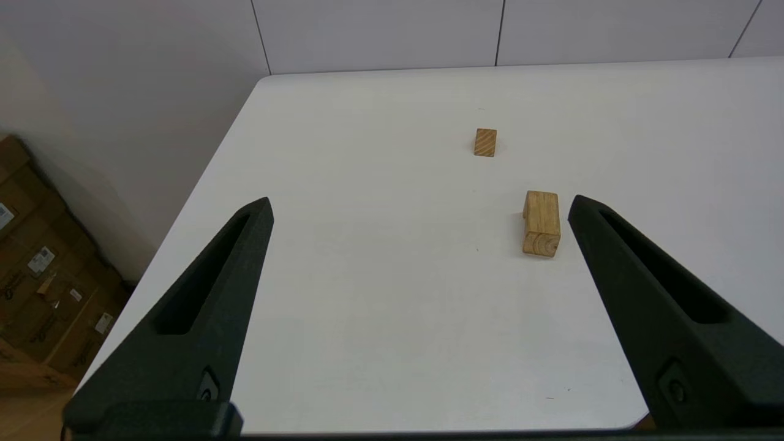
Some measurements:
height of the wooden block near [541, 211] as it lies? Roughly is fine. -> It stands 32 millimetres high.
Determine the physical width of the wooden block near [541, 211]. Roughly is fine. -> Close to 31 millimetres.
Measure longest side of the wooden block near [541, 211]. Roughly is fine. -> About 65 millimetres.
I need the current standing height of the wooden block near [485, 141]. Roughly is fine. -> It's 22 millimetres tall.
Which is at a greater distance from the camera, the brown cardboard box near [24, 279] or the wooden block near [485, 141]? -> The brown cardboard box sits farther back.
